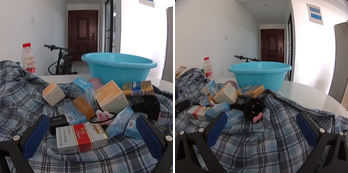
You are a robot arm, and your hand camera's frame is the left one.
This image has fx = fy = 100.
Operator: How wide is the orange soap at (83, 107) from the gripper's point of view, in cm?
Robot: approx. 2.6 cm
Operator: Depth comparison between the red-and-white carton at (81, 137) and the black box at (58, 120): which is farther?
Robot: the black box
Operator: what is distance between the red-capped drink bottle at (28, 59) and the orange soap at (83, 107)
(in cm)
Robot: approx. 34.3 cm
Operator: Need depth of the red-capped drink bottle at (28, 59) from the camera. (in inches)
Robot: approx. 15.2 in
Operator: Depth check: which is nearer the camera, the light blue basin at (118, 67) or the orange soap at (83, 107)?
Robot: the orange soap
